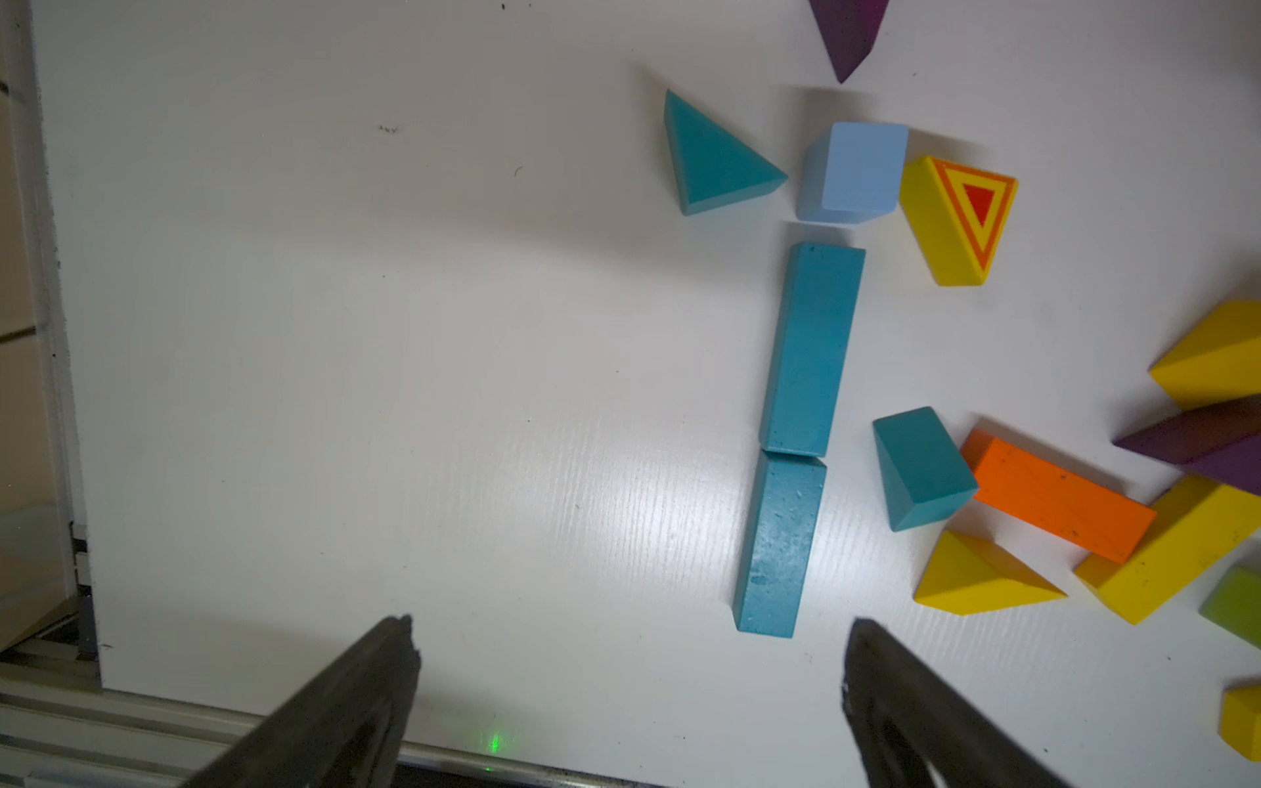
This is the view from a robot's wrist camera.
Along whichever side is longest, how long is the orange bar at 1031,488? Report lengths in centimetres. about 9 cm
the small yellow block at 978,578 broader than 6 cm no
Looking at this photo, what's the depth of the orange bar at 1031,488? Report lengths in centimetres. about 21 cm
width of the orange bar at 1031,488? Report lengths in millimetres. about 28 mm
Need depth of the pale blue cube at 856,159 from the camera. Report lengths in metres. about 0.17 m
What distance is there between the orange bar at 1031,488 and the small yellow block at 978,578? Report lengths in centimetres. about 5 cm
